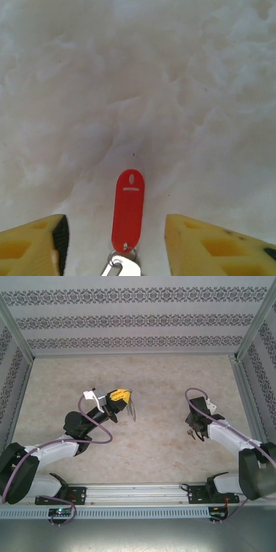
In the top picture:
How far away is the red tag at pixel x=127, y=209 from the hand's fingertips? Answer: 0.043 meters
